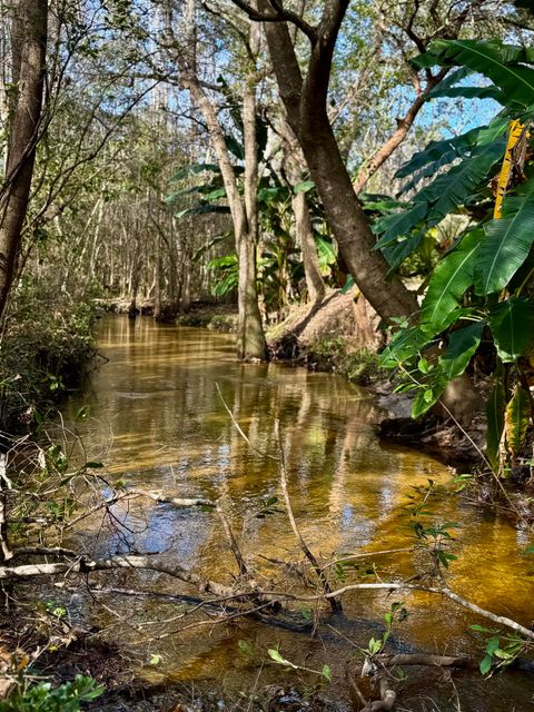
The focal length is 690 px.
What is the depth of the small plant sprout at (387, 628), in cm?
286.8
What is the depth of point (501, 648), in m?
2.86
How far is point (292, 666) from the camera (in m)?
2.58
